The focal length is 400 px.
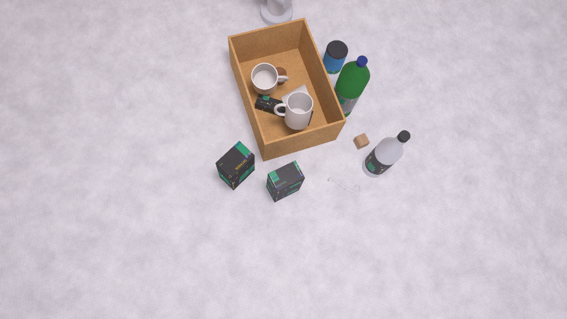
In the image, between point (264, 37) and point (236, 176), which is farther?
point (264, 37)

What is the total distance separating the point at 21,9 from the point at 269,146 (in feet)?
3.445

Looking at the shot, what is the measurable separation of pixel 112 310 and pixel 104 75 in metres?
0.768

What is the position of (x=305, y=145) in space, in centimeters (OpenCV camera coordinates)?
(7.1, -4.7, 132.1)

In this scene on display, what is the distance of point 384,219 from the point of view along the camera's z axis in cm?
131.3

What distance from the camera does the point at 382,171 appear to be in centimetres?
127.5

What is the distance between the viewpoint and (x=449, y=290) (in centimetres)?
126.1

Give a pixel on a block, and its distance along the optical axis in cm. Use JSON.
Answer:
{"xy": [361, 141], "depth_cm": 134.8}

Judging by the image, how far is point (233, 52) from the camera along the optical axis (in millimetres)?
1261

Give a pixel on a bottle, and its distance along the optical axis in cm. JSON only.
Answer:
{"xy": [385, 154], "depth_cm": 116.6}

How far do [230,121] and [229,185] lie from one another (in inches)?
9.00

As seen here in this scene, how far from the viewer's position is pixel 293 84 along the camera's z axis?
143.0 cm

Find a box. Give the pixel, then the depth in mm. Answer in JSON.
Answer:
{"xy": [285, 181], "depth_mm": 1159}

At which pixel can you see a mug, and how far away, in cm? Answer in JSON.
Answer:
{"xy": [266, 78], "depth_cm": 136.7}

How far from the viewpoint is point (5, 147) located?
1291 millimetres

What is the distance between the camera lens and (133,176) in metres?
1.294

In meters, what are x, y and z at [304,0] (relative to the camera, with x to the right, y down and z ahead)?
(0.081, -0.605, 1.542)

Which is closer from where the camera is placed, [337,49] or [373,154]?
[373,154]

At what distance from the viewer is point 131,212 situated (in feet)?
4.134

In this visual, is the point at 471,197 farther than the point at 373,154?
Yes

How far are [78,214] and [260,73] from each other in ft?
2.399
